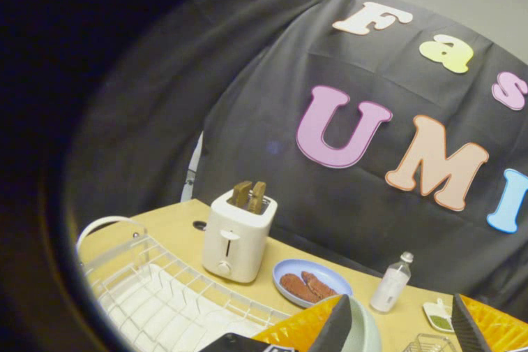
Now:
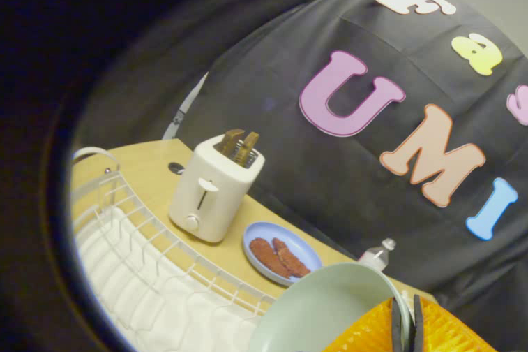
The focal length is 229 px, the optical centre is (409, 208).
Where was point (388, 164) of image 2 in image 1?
[395, 182]
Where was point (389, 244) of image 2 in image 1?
[407, 257]
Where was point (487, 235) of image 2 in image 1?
[512, 228]
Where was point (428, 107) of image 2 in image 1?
[417, 118]
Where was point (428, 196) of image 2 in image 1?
[442, 203]
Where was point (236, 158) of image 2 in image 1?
[249, 207]
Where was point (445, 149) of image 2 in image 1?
[445, 154]
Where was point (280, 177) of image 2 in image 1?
[299, 217]
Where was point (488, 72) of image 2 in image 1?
[464, 68]
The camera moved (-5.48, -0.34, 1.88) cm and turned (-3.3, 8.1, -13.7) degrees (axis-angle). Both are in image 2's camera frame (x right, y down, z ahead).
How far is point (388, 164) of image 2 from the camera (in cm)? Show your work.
In image 1: (395, 182)
Lens distortion: too large to triangulate
Depth: about 75.8 cm
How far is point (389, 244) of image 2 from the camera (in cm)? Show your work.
In image 1: (407, 257)
Lens distortion: too large to triangulate
Depth: about 51.4 cm
